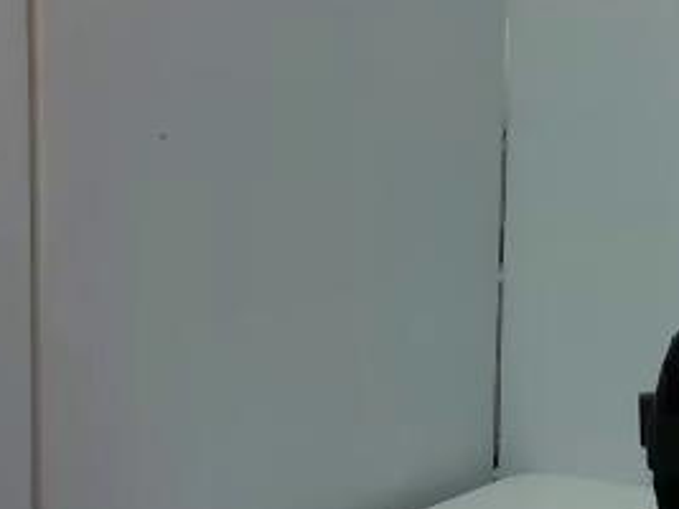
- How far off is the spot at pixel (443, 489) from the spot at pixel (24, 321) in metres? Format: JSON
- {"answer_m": 0.355}
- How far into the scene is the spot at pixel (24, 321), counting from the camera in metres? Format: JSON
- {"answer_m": 0.619}
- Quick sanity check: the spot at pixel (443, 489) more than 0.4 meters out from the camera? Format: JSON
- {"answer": true}
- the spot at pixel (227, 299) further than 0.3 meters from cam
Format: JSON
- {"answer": true}
